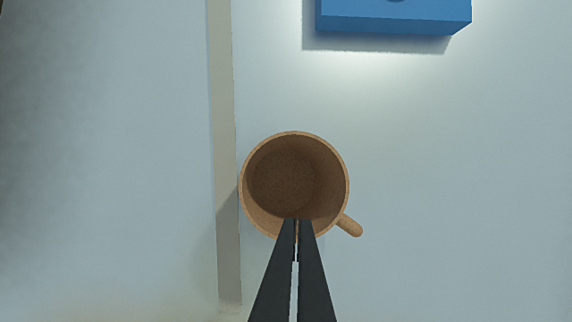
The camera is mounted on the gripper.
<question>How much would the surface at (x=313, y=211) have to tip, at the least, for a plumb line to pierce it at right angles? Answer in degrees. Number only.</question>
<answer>86</answer>
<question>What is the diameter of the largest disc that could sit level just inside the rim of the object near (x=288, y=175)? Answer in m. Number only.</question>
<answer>0.067</answer>
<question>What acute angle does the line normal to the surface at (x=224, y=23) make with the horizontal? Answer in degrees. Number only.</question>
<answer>90</answer>
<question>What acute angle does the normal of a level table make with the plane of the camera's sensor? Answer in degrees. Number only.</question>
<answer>85</answer>
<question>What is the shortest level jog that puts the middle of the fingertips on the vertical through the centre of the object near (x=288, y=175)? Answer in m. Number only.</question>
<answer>0.020</answer>
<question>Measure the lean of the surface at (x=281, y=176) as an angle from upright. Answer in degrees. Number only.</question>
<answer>90</answer>
